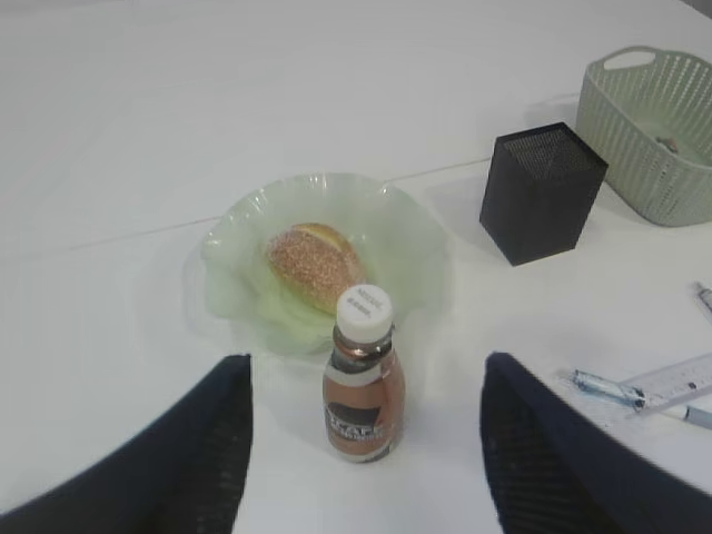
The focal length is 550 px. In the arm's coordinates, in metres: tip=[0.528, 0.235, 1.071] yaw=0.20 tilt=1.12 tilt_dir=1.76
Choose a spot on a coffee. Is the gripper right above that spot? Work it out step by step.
Coffee: at (364, 379)
Spot straight below the gripper: below the image
Offset right in the image ≈ 0.006 m
Offset up in the image ≈ 0.110 m
Image right, in the arm's axes = (cos(yaw), sin(yaw)) = (cos(0.20), sin(0.20)) = (0.980, 0.199)
Image up, in the arm's axes = (-sin(yaw), cos(yaw)) = (-0.199, 0.980)
Move = offset right × image right + offset up × image up = 0.006 × (0.980, 0.199) + 0.110 × (-0.199, 0.980) = (-0.016, 0.109) m
New position = tip + move = (0.528, 0.235) + (-0.016, 0.109) = (0.512, 0.344) m
Distance to move = √((-0.016)² + 0.109²) = 0.110 m
Lined up (within 0.02 m)? 0.110 ≥ 0.02, so no
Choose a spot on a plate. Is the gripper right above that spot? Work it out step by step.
Plate: at (414, 238)
Spot straight below the gripper: below the image
Offset right in the image ≈ 0.057 m
Offset up in the image ≈ 0.302 m
Image right, in the arm's axes = (cos(yaw), sin(yaw)) = (cos(0.20), sin(0.20)) = (0.980, 0.199)
Image up, in the arm's axes = (-sin(yaw), cos(yaw)) = (-0.199, 0.980)
Move = offset right × image right + offset up × image up = 0.057 × (0.980, 0.199) + 0.302 × (-0.199, 0.980) = (-0.004, 0.307) m
New position = tip + move = (0.528, 0.235) + (-0.004, 0.307) = (0.524, 0.542) m
Distance to move = √((-0.004)² + 0.307²) = 0.307 m
Lined up (within 0.02 m)? 0.307 ≥ 0.02, so no
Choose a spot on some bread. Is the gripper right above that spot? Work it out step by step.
Bread: at (314, 268)
Spot straight below the gripper: below the image
Offset right in the image ≈ -0.034 m
Offset up in the image ≈ 0.247 m
Image right, in the arm's axes = (cos(yaw), sin(yaw)) = (cos(0.20), sin(0.20)) = (0.980, 0.199)
Image up, in the arm's axes = (-sin(yaw), cos(yaw)) = (-0.199, 0.980)
Move = offset right × image right + offset up × image up = -0.034 × (0.980, 0.199) + 0.247 × (-0.199, 0.980) = (-0.082, 0.235) m
New position = tip + move = (0.528, 0.235) + (-0.082, 0.235) = (0.446, 0.470) m
Distance to move = √((-0.082)² + 0.235²) = 0.249 m
Lined up (within 0.02 m)? 0.249 ≥ 0.02, so no
